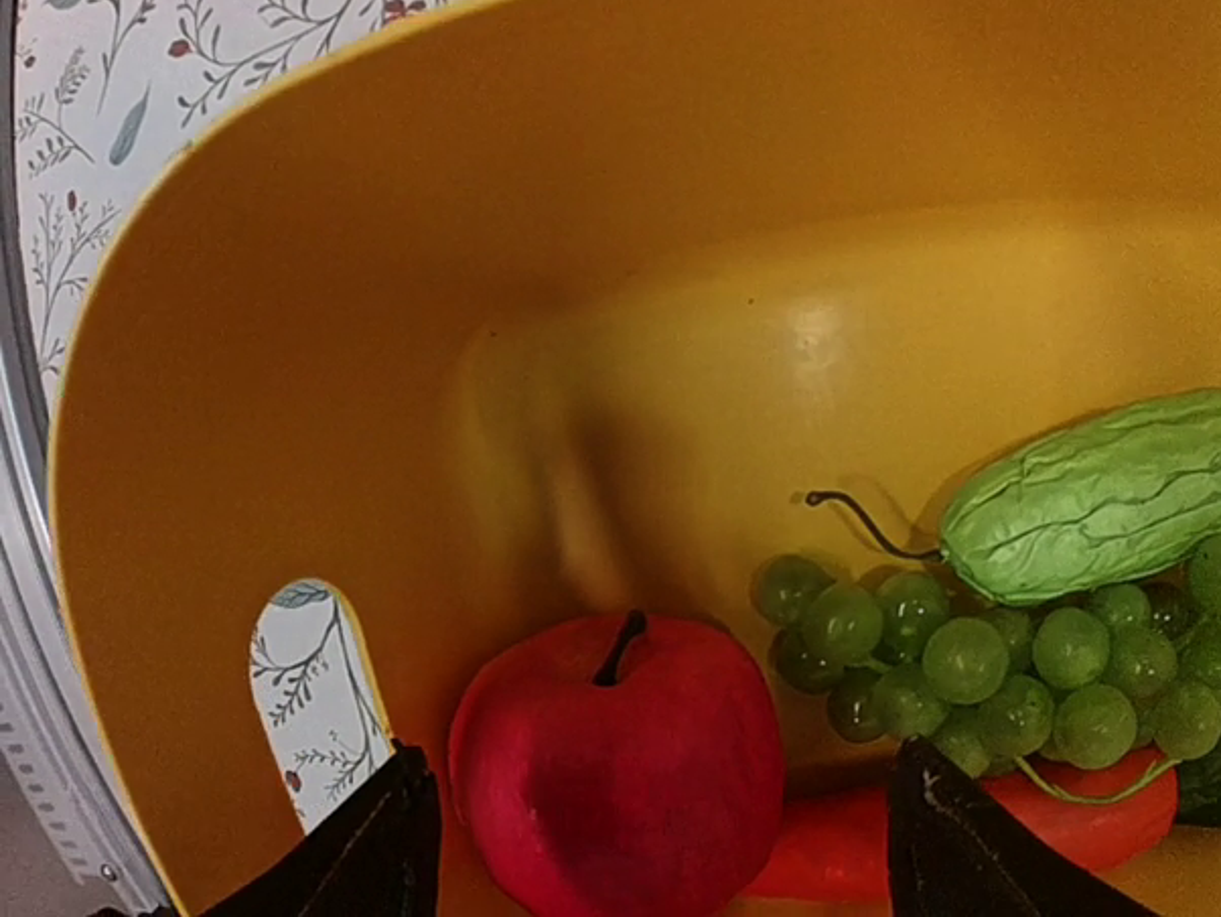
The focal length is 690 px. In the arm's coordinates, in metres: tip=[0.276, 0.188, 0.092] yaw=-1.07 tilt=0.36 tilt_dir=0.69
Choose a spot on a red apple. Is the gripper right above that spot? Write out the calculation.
Red apple: at (619, 773)
Going straight down, the gripper lands at: (671, 685)
Error right in the picture ≈ -0.008 m
Error up in the picture ≈ -0.010 m
Picture right, in the arm's axes = (cos(yaw), sin(yaw)) = (cos(-1.07), sin(-1.07)) = (0.480, -0.877)
Picture up, in the arm's axes = (-sin(yaw), cos(yaw)) = (0.877, 0.480)
Move = error right × picture right + error up × picture up = -0.008 × (0.480, -0.877) + (-0.010) × (0.877, 0.480) = (-0.013, 0.002) m
New position = tip + move = (0.276, 0.188) + (-0.013, 0.002) = (0.263, 0.190) m
Length of the move = √((-0.013)² + 0.002²) = 0.013 m
Lined up (within 0.02 m)? 0.013 < 0.02, so yes
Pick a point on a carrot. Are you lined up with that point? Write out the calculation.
Carrot: at (1075, 812)
Going straight down, the gripper lands at: (671, 685)
Error right in the picture ≈ 0.102 m
Error up in the picture ≈ -0.053 m
Picture right, in the arm's axes = (cos(yaw), sin(yaw)) = (cos(-1.07), sin(-1.07)) = (0.480, -0.877)
Picture up, in the arm's axes = (-sin(yaw), cos(yaw)) = (0.877, 0.480)
Move = error right × picture right + error up × picture up = 0.102 × (0.480, -0.877) + (-0.053) × (0.877, 0.480) = (0.002, -0.115) m
New position = tip + move = (0.276, 0.188) + (0.002, -0.115) = (0.278, 0.073) m
Length of the move = √(0.002² + (-0.115)²) = 0.115 m
Lined up (within 0.02 m)? 0.115 ≥ 0.02, so no
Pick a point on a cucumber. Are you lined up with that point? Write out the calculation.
Cucumber: at (1126, 491)
Going straight down, the gripper lands at: (671, 685)
Error right in the picture ≈ 0.100 m
Error up in the picture ≈ 0.032 m
Picture right, in the arm's axes = (cos(yaw), sin(yaw)) = (cos(-1.07), sin(-1.07)) = (0.480, -0.877)
Picture up, in the arm's axes = (-sin(yaw), cos(yaw)) = (0.877, 0.480)
Move = error right × picture right + error up × picture up = 0.100 × (0.480, -0.877) + 0.032 × (0.877, 0.480) = (0.076, -0.072) m
New position = tip + move = (0.276, 0.188) + (0.076, -0.072) = (0.352, 0.116) m
Length of the move = √(0.076² + (-0.072)²) = 0.105 m
Lined up (within 0.02 m)? 0.105 ≥ 0.02, so no
